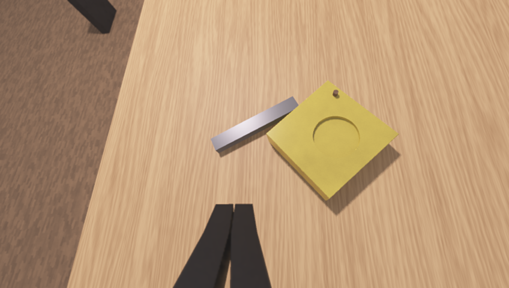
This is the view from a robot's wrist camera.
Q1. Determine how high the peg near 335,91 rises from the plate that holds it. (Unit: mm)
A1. ~6 millimeters

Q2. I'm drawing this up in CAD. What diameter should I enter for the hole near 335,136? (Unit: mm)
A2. ~53 millimeters

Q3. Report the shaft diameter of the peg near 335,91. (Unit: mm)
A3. ~6 millimeters

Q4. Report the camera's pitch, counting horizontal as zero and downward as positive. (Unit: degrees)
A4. ~68 deg

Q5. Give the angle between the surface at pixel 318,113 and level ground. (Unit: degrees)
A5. ~0 deg

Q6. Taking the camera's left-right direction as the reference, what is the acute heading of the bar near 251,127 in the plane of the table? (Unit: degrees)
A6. ~25 deg

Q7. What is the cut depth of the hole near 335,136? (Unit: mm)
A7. ~5 millimeters

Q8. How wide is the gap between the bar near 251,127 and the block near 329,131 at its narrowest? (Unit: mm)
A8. ~4 millimeters

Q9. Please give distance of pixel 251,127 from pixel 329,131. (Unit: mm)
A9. ~102 millimeters

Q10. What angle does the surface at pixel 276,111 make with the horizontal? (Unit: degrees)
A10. ~0 deg

